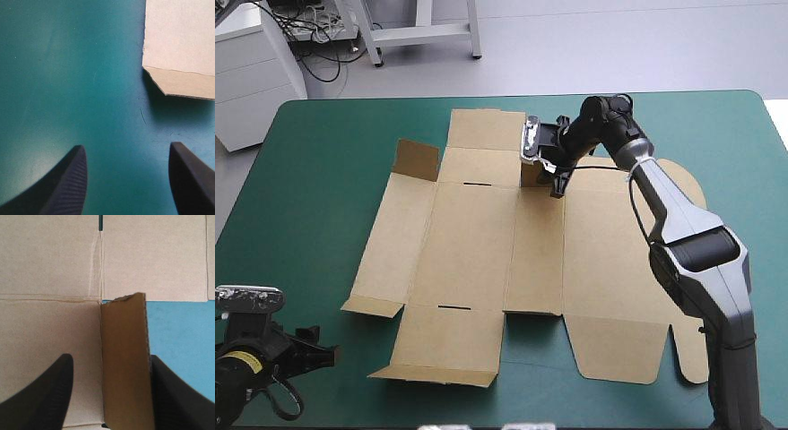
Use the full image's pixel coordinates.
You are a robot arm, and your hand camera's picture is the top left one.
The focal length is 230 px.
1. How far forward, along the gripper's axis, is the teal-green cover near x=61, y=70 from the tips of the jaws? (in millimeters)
Around 191 millimeters to go.
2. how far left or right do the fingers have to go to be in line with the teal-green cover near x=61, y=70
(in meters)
From here, 0.081 meters to the left.
